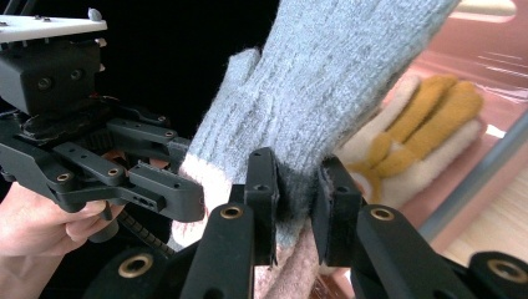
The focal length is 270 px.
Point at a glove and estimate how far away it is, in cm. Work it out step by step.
Location: (406, 146)
Endpoints: (384, 107), (445, 167)
Apparent size = √((445 - 384)² + (167 - 107)²) = 86 px
Real size ≈ 6.9 cm
Depth = focal length · real size / apparent size = 270 · 6.9 / 86 = 21.7 cm
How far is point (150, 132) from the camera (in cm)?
17.7
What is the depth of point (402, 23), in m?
0.073
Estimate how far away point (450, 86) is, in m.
0.220
